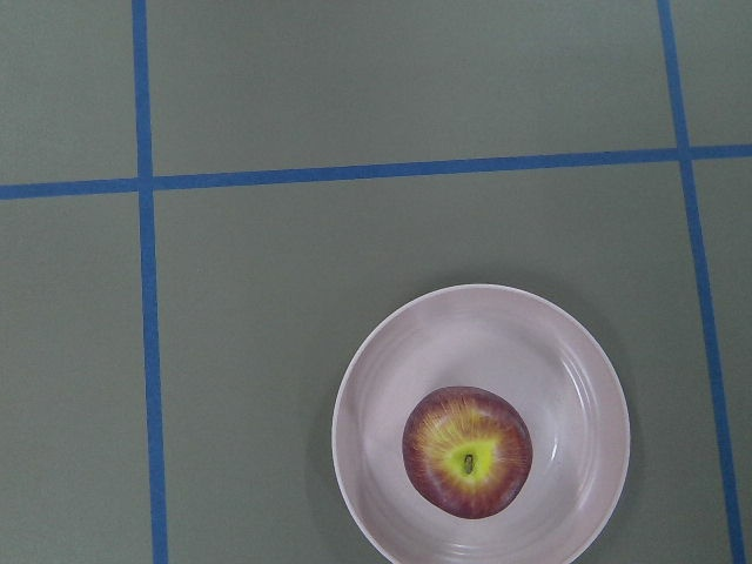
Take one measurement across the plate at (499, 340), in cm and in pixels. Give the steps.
True size ≈ 20.3 cm
Edges: (333, 424), (628, 424)
Size in the image = 628 − 333 = 295 px
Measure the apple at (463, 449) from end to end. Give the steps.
True size ≈ 7.6 cm
Edges: (406, 421), (524, 480)
Size in the image = √((524 − 406)² + (480 − 421)²) = 132 px
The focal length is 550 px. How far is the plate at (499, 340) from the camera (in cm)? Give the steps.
Depth = focal length × true size ÷ size in the image = 550 × 20.3 ÷ 295 = 37.8 cm
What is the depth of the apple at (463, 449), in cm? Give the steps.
Depth = focal length × true size ÷ size in the image = 550 × 7.6 ÷ 132 = 31.7 cm
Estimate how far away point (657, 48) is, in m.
0.428
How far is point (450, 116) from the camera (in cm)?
41.3
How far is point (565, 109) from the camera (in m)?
0.419
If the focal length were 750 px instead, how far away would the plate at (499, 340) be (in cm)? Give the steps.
Depth = focal length × true size ÷ size in the image = 750 × 20.3 ÷ 295 = 51.6 cm
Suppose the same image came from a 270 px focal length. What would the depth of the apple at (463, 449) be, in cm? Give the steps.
Depth = focal length × true size ÷ size in the image = 270 × 7.6 ÷ 132 = 15.5 cm
